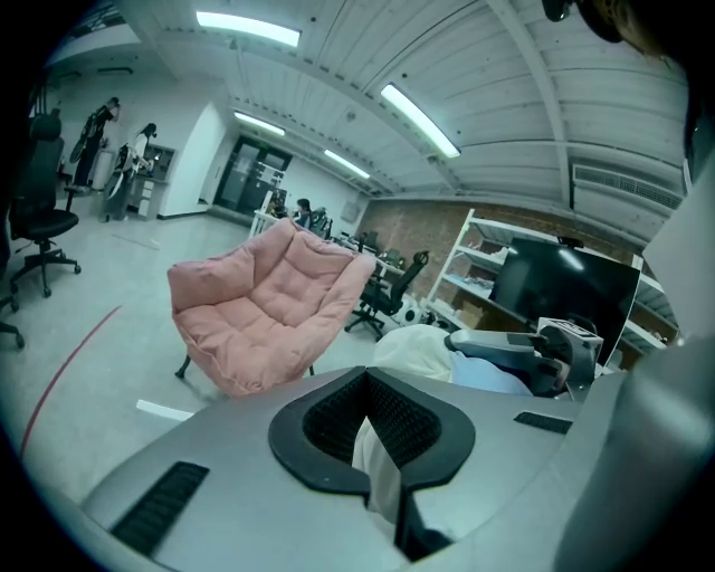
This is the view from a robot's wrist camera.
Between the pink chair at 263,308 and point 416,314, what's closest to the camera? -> pink chair at 263,308
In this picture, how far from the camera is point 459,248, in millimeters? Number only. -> 2041
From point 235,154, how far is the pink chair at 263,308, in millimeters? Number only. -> 5934
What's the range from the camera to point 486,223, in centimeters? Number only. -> 180
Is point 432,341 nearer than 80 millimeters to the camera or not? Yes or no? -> No
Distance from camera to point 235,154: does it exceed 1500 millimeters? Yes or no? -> Yes
